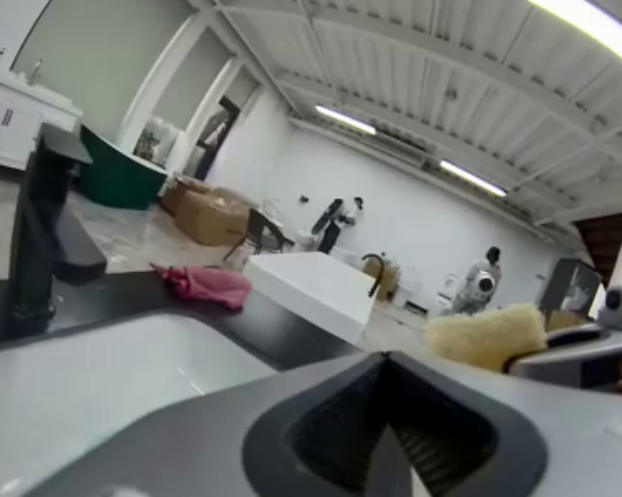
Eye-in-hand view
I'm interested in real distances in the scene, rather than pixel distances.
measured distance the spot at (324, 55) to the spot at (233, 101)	1.90 meters
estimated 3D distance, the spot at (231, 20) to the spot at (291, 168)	2.88 meters
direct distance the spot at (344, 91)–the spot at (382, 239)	2.70 meters
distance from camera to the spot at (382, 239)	4.53 meters
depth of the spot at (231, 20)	2.70 meters
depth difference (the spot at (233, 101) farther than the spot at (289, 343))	3.55 meters
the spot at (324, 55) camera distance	2.80 meters
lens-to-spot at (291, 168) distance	5.10 meters
